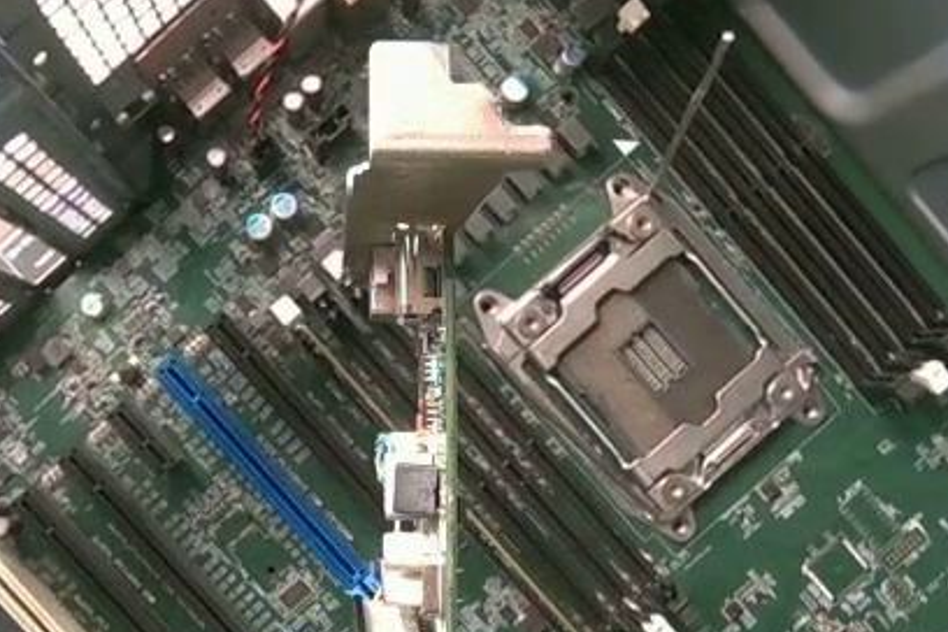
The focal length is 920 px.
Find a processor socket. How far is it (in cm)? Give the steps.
Pixel: (665, 368)
Opposite edges: (570, 261), (742, 457)
Size in pixels = √((742 − 570)² + (457 − 261)²) = 261 px
True size ≈ 8.2 cm
Distance from the camera = focal length × true size ÷ size in pixels = 920 × 8.2 ÷ 261 = 28.9 cm
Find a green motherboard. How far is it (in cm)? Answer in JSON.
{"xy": [826, 586], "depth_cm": 29.5}
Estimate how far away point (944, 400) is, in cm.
29.2
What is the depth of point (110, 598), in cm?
28.2
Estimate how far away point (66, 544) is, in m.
0.282
